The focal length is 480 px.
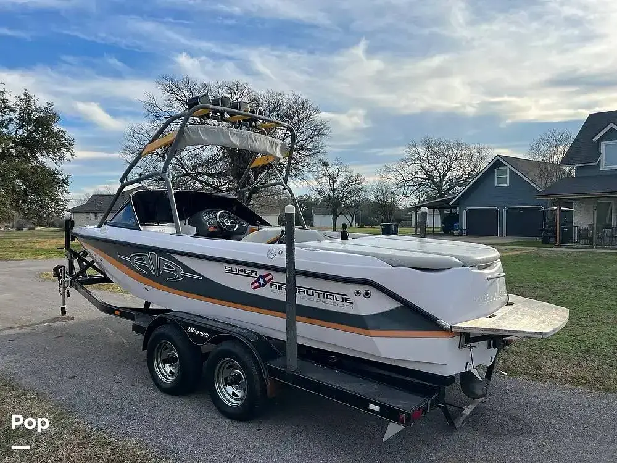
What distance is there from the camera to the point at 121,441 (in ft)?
11.7

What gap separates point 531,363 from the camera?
532 centimetres

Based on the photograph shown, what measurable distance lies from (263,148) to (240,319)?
226 centimetres

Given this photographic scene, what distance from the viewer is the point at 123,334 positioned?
22.0 ft

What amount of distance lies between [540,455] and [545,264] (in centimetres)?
1194

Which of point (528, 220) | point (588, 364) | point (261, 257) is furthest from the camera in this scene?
point (528, 220)

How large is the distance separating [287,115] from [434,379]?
23.0 meters

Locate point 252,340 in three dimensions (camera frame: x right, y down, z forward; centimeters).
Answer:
(-46, 89, 390)

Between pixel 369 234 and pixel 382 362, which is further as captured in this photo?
pixel 369 234

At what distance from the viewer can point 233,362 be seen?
4.00 metres

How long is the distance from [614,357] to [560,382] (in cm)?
109

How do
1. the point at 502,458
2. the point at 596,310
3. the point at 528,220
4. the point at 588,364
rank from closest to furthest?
the point at 502,458 → the point at 588,364 → the point at 596,310 → the point at 528,220

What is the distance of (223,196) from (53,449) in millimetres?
3632

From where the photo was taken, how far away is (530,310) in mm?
3994

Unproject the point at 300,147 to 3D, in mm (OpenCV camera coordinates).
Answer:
(-430, -4315, 24547)

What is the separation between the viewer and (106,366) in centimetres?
537

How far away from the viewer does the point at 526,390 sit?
4.64 meters

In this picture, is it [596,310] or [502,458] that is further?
[596,310]

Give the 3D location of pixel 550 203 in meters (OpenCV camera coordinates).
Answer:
(13.63, -1.58, 26.77)

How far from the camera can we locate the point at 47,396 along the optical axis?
445cm

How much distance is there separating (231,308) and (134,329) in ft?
5.35

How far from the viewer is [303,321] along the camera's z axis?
3857mm

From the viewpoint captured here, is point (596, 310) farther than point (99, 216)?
No
